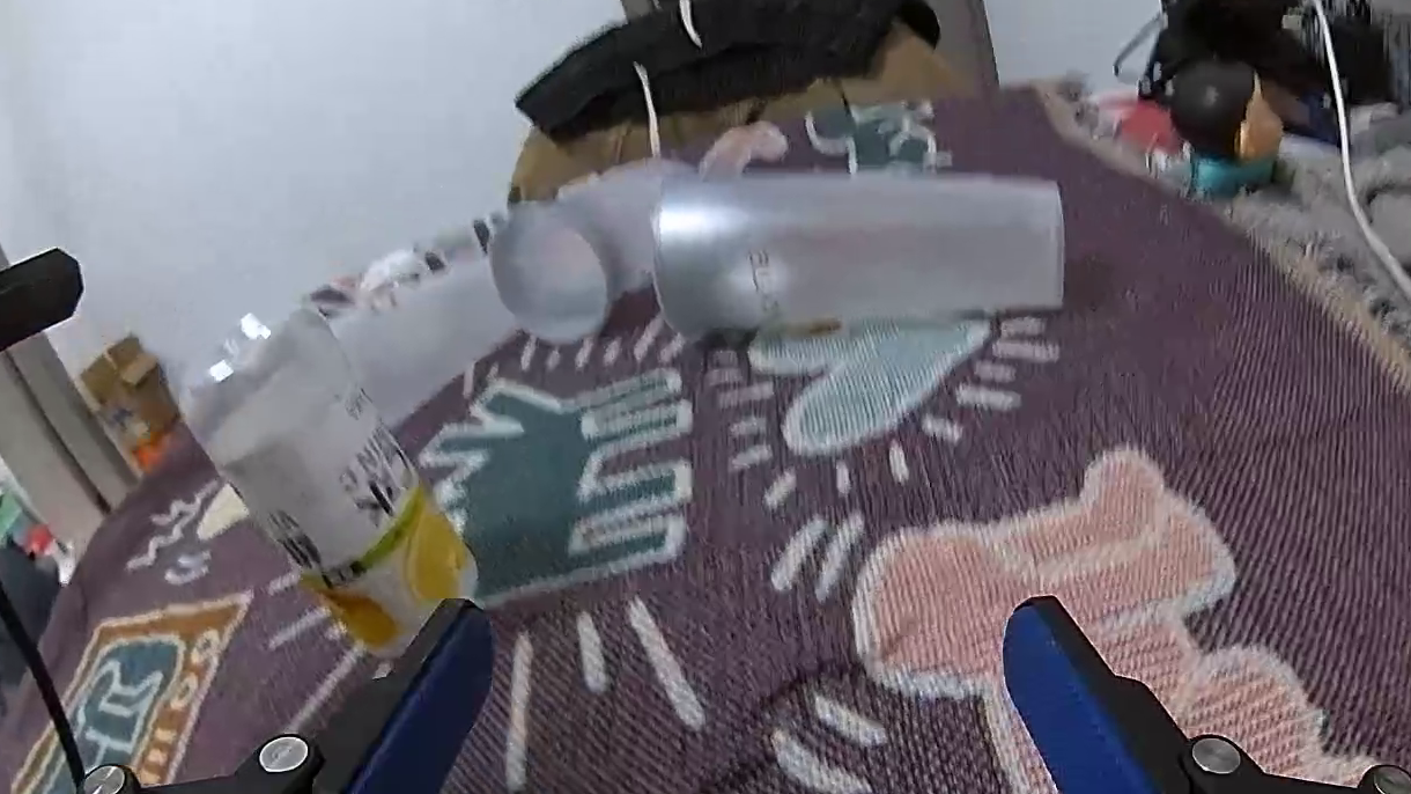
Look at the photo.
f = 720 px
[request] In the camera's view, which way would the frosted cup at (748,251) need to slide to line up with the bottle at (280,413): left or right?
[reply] left
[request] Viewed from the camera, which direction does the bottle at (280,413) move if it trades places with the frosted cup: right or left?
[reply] right
